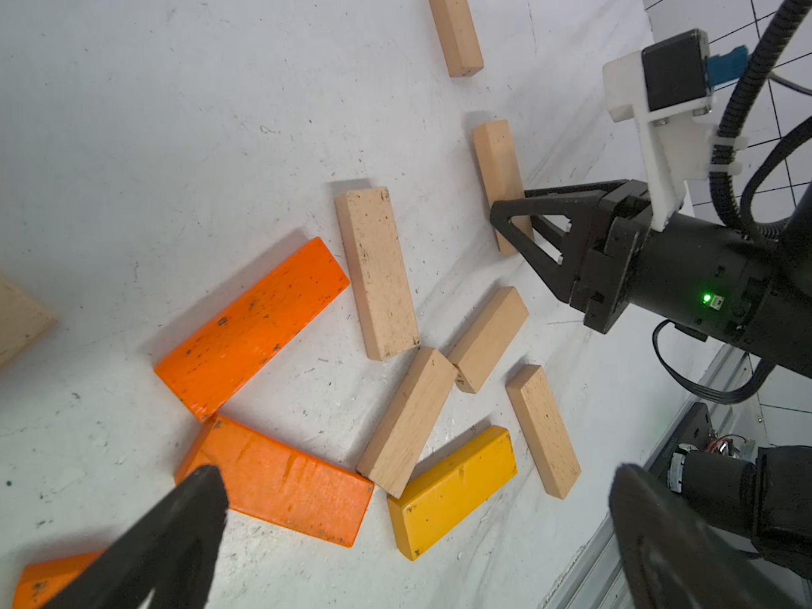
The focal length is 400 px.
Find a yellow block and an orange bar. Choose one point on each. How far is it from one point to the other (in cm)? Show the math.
Yellow block: pixel (458, 485), depth ≈ 23.9 cm
Orange bar: pixel (227, 351), depth ≈ 17.4 cm
Gap across the image ≈ 14.0 cm
Depth gap = 23.9 - 17.4 = 6.5 cm
Distance = √(gap across the image² + depth gap²) = √(14.0² + 6.5²) = 15.4 cm
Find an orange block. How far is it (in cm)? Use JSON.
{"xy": [287, 488], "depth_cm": 18.2}
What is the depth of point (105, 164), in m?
0.167
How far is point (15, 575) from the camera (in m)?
0.139
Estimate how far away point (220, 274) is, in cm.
18.8
